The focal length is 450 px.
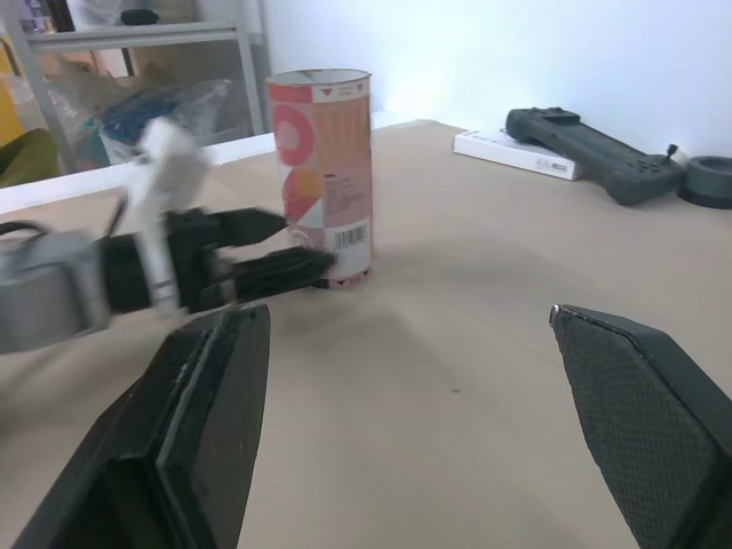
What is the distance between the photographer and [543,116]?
1.900 feet

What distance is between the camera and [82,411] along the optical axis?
0.25 meters

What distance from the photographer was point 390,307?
0.32m

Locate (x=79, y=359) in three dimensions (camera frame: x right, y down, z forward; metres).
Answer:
(-0.186, 0.053, 0.286)

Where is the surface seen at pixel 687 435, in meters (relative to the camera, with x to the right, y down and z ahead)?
(0.043, 0.021, 0.060)

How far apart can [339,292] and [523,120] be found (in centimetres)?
39.7

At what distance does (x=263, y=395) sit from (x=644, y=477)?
69mm

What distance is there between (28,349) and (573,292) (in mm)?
344

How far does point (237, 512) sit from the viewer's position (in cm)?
7.2

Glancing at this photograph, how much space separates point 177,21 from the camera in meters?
1.26

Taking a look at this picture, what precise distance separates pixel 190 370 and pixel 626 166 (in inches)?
20.22

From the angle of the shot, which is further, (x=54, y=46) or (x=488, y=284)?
(x=54, y=46)

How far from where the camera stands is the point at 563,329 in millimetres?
95

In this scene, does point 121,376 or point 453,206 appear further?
point 453,206

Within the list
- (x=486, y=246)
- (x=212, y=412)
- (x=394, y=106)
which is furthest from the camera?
(x=394, y=106)

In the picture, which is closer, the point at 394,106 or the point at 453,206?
the point at 453,206

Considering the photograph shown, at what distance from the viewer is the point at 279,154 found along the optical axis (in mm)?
312

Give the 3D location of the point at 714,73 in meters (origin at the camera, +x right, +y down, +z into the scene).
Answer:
(0.362, -0.213, 0.463)

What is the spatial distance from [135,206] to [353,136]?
14.1 centimetres

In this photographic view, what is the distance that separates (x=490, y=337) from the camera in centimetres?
28.7

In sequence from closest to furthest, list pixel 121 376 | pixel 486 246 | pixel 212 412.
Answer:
pixel 212 412 → pixel 121 376 → pixel 486 246

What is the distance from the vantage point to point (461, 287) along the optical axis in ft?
1.10

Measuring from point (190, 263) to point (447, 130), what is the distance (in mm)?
579
